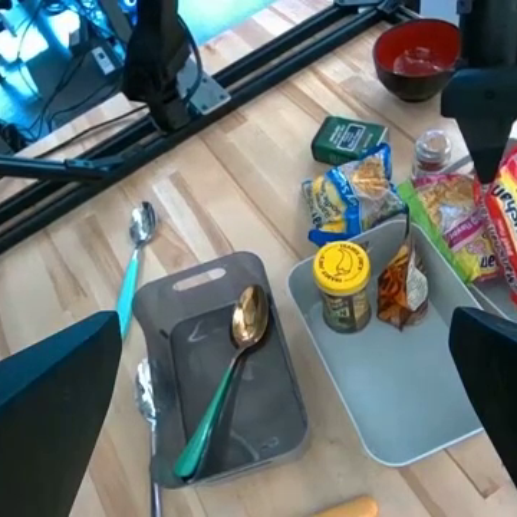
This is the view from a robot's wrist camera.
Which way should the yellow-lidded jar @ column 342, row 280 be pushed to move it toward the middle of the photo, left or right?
left
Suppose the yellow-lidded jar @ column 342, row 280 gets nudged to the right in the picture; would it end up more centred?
no
